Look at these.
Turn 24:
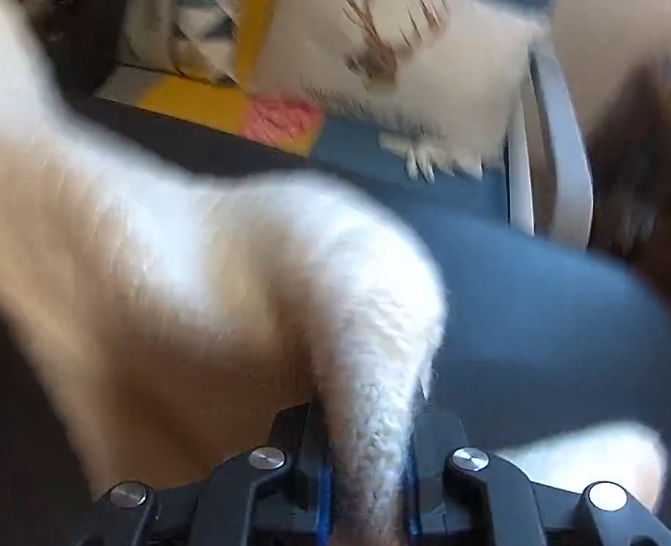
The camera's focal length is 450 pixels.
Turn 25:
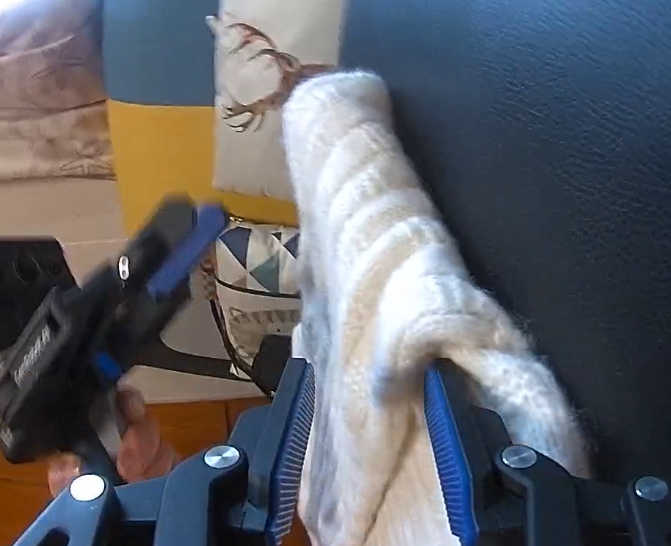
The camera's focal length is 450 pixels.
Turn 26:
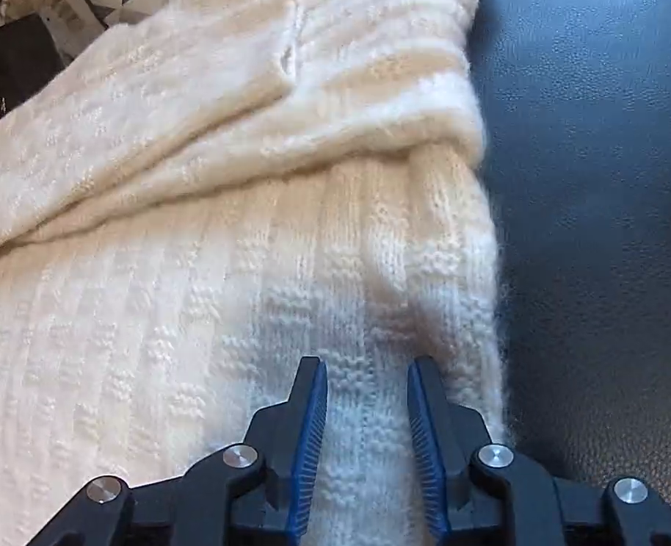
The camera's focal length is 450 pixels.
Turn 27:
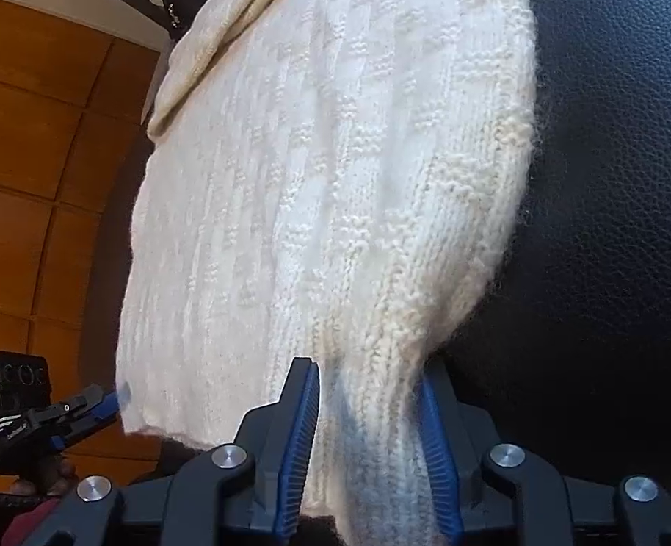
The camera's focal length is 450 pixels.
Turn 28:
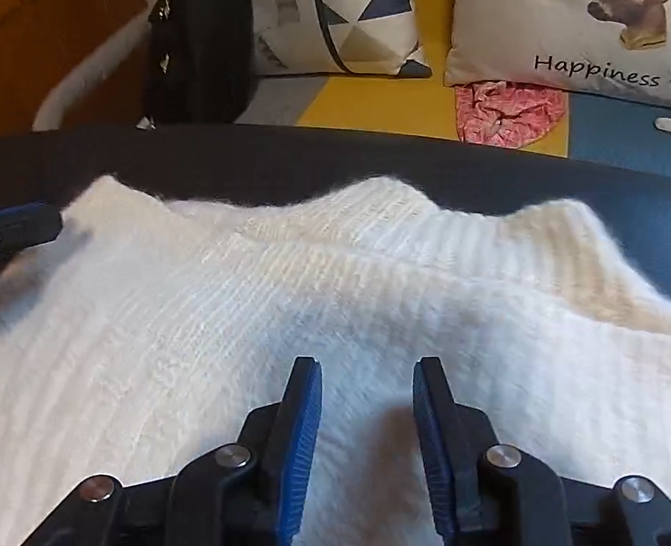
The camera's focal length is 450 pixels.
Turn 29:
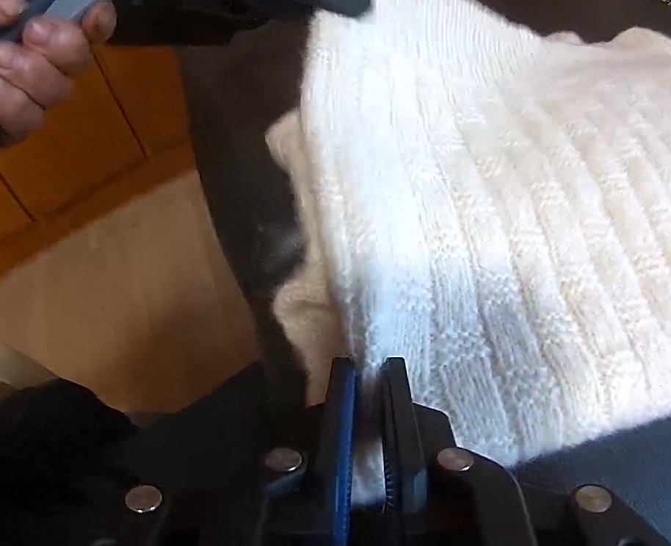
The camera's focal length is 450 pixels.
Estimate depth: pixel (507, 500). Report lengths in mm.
Pixel (507, 500) has a depth from the camera of 63 mm.
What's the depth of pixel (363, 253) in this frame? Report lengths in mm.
The distance from the camera to pixel (363, 253) is 145 mm.
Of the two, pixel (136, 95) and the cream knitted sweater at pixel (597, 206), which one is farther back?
Between pixel (136, 95) and the cream knitted sweater at pixel (597, 206), the one lying at greater depth is pixel (136, 95).
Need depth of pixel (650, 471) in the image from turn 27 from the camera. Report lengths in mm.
The camera sees pixel (650, 471) in the image from turn 27 at a depth of 78 mm.
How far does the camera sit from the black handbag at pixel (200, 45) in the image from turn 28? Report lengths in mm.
By my estimate, the black handbag at pixel (200, 45) in the image from turn 28 is 572 mm from the camera.
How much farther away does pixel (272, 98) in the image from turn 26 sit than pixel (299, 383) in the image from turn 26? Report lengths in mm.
The front-to-back separation from pixel (299, 383) in the image from turn 26 back to pixel (272, 98) in the image from turn 26 is 57 mm.
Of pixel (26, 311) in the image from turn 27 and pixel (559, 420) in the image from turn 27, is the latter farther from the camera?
No.
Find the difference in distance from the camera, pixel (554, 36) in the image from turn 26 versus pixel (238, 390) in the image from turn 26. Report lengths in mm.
Depth-wise, pixel (554, 36) in the image from turn 26 exceeds pixel (238, 390) in the image from turn 26 by 27 mm.
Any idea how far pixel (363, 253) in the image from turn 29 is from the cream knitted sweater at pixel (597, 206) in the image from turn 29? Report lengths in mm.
A straight line from pixel (363, 253) in the image from turn 29 to the cream knitted sweater at pixel (597, 206) in the image from turn 29 would be 88 mm long.
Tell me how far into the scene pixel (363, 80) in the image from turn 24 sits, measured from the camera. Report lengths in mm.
The range from the camera to pixel (363, 80) in the image from turn 24 is 771 mm.
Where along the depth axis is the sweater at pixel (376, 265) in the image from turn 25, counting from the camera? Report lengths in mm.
The sweater at pixel (376, 265) in the image from turn 25 has a depth from the camera of 134 mm.
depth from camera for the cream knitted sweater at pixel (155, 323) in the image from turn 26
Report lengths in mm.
The z-distance from the camera to the cream knitted sweater at pixel (155, 323) in the image from turn 26 is 162 mm.
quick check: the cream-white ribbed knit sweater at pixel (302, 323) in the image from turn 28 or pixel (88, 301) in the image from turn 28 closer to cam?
Of the cream-white ribbed knit sweater at pixel (302, 323) in the image from turn 28 and pixel (88, 301) in the image from turn 28, the one in front from the camera's view is the cream-white ribbed knit sweater at pixel (302, 323) in the image from turn 28.
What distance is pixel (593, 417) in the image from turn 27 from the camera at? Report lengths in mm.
Pixel (593, 417) in the image from turn 27 lies at roughly 91 mm from the camera.
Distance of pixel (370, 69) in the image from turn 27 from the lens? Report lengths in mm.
Looking through the camera, pixel (370, 69) in the image from turn 27 is about 170 mm away.
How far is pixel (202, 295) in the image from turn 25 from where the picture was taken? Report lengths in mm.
Pixel (202, 295) in the image from turn 25 sits 1098 mm from the camera.
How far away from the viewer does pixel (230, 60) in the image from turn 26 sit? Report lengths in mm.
From where the picture was taken, pixel (230, 60) in the image from turn 26 is about 185 mm away.
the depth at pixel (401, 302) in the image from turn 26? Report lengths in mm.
The camera sees pixel (401, 302) in the image from turn 26 at a depth of 127 mm.
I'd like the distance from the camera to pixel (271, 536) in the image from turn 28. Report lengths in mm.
The camera is separated from pixel (271, 536) in the image from turn 28 by 67 mm.
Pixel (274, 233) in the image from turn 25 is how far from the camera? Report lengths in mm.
The z-distance from the camera to pixel (274, 233) in the image from turn 25 is 883 mm.
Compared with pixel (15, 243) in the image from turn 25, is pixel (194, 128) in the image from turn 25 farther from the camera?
Yes.
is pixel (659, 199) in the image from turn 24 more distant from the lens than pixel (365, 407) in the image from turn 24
Yes.
